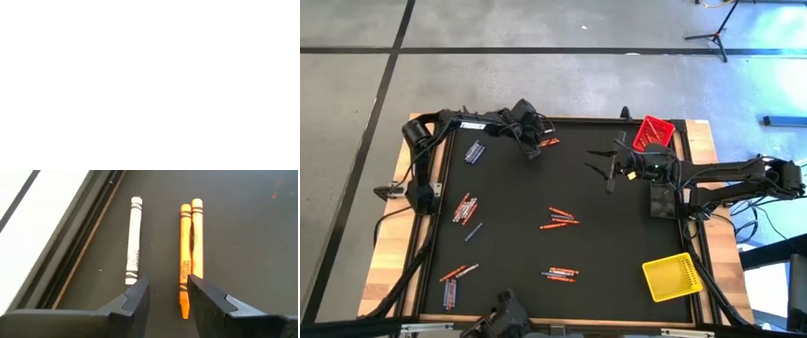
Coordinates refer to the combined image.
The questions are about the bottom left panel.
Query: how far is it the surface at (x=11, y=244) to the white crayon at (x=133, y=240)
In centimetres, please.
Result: 11.9 centimetres
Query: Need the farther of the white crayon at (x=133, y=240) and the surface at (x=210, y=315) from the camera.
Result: the white crayon at (x=133, y=240)
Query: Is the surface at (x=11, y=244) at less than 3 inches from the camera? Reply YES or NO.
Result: NO
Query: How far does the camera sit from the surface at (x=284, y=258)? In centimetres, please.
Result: 11.7 centimetres
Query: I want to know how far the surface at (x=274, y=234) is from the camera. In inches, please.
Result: 4.9 inches
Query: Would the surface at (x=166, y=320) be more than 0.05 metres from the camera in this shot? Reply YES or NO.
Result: YES
